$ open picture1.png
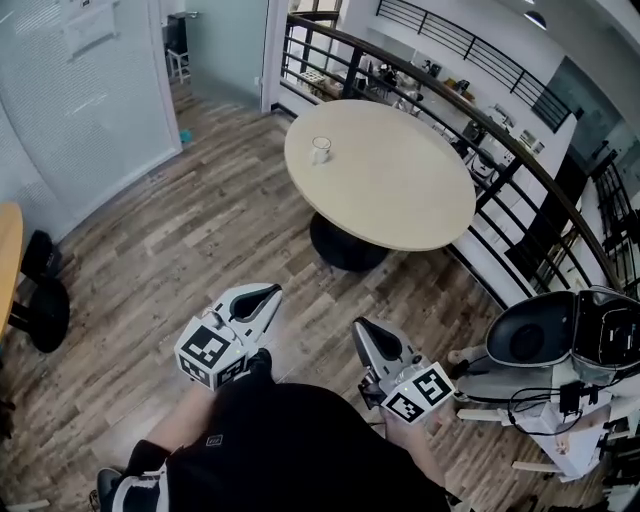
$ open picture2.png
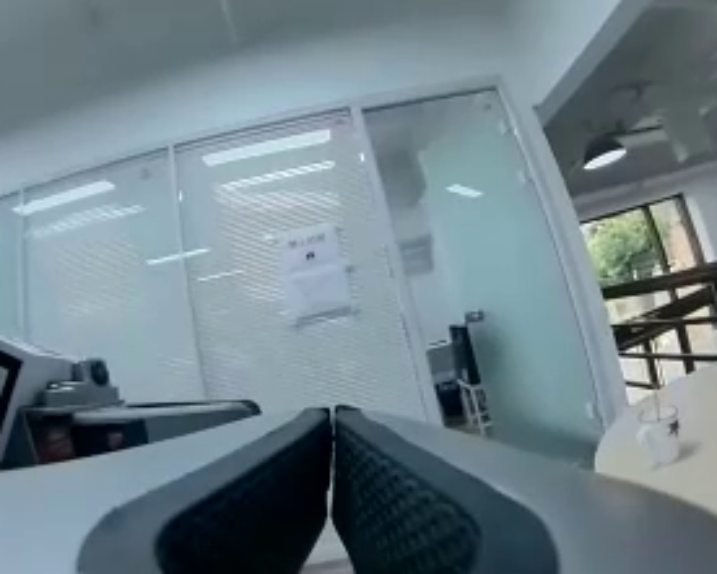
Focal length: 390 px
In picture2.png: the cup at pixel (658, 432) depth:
0.63 meters
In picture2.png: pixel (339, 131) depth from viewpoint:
2.00 meters
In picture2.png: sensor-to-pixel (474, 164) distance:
2.28 meters
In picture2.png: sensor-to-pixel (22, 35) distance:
1.83 meters
